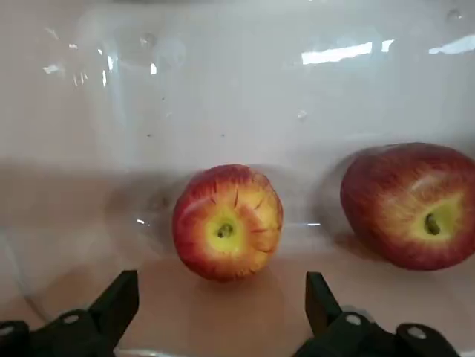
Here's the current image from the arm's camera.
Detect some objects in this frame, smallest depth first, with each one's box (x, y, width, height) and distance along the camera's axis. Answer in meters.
- red apple: [341, 143, 134, 127], 0.151 m
- red apple: [172, 164, 111, 117], 0.159 m

